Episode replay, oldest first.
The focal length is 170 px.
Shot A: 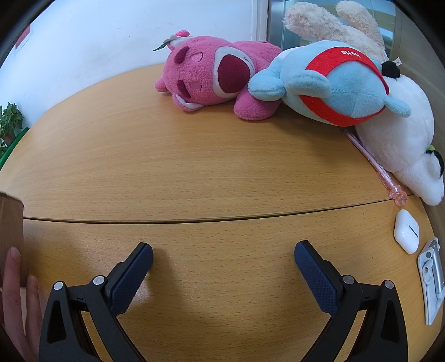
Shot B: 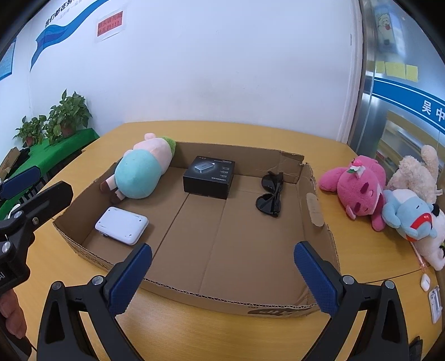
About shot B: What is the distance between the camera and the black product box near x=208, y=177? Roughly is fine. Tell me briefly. About 36 cm.
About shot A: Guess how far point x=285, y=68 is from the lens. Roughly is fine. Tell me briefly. That's 13 cm.
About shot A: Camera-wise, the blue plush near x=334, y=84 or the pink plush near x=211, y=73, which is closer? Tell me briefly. It looks like the blue plush is nearer.
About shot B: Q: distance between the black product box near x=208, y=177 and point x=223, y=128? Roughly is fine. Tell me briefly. My estimate is 47 cm.
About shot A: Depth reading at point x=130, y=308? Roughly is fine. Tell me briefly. Close to 8 cm.
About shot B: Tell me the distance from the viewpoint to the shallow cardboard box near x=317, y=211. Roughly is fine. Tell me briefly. The camera is 25 cm from the shallow cardboard box near x=317, y=211.
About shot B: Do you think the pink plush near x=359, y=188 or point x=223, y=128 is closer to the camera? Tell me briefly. The pink plush near x=359, y=188 is nearer.
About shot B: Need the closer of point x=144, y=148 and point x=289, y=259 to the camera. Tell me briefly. The closer one is point x=289, y=259.
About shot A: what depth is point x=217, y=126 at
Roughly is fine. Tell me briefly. I'd say 20 cm.
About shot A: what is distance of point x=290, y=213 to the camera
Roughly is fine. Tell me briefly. About 13 cm.
